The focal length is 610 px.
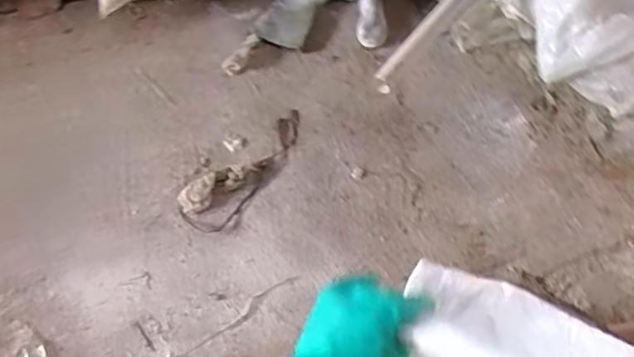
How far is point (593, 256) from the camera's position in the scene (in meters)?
1.666

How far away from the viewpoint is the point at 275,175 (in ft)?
5.671

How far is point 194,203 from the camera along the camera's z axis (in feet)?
5.398

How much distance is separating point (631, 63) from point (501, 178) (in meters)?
0.543

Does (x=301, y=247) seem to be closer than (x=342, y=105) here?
Yes

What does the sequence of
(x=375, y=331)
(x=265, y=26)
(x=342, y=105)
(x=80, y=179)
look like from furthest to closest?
(x=265, y=26)
(x=342, y=105)
(x=80, y=179)
(x=375, y=331)

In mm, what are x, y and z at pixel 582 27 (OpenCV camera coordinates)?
(794, -450, 1815)

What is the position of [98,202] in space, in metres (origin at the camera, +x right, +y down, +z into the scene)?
(-0.590, 0.066, 1.639)

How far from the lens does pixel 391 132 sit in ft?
5.971

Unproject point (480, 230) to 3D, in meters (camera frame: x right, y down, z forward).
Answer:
(0.452, 0.144, 1.687)

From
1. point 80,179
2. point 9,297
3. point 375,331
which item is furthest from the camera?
point 80,179

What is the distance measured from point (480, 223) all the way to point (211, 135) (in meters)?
0.807

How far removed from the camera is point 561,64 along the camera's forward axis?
190.3 centimetres

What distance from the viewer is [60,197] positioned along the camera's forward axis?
5.455ft

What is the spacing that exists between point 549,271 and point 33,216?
1397 millimetres

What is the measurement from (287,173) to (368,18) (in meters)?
0.637

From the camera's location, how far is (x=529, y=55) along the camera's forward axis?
1.964 metres

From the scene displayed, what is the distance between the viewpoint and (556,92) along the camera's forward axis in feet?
6.448

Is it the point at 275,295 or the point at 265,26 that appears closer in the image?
the point at 275,295

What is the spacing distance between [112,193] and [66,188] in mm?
136

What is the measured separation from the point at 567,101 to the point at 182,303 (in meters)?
1.336

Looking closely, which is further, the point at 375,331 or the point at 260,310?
the point at 260,310

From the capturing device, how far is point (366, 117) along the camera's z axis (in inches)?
72.04
